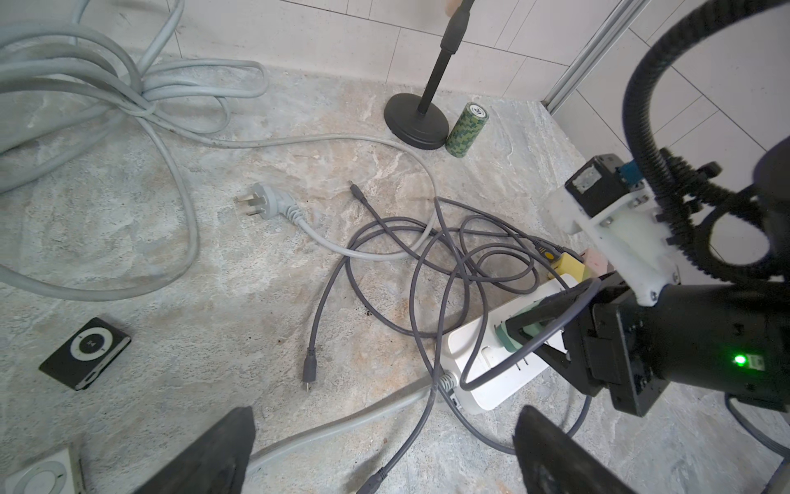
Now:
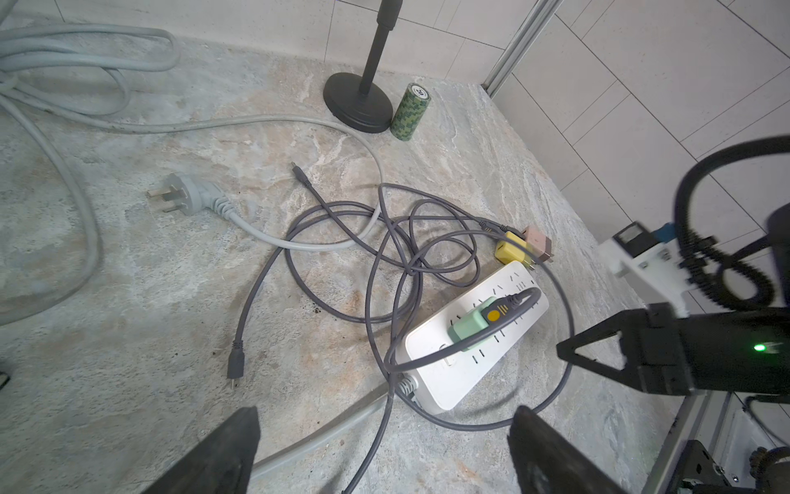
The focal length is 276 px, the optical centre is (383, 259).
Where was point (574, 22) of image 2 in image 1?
[651, 34]
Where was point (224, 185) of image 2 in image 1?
[295, 194]
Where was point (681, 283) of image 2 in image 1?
moved
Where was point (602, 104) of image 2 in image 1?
[682, 121]
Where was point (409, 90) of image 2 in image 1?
[467, 109]
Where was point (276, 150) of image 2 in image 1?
[339, 165]
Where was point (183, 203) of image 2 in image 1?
[262, 208]
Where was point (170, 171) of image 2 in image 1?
[253, 180]
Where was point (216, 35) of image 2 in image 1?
[295, 63]
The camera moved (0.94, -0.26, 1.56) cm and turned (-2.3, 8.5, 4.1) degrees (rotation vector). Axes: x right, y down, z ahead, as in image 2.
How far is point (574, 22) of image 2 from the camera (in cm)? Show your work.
Match in image 1: (651, 34)
Lens distortion: small, but non-square pixels can throw off triangulation
Depth by eye ≈ 56.4 cm
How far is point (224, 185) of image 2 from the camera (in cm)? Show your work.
Match in image 1: (295, 194)
Lens distortion: small
With the camera's turn undone = (295, 194) rotated by (2.3, -8.5, -4.1) degrees = (241, 186)
Parallax in x = 241 - 224 = 17 px
Pixels from centre = 241 - 383 = -142 px
Depth = (focal length * move right - pixels from centre * move ahead) / parallax = (276 * 0.94 - (-142) * 1.56) / 17 = (259.44 - (-221.52)) / 17 = 480.96 / 17 = 28.3 cm
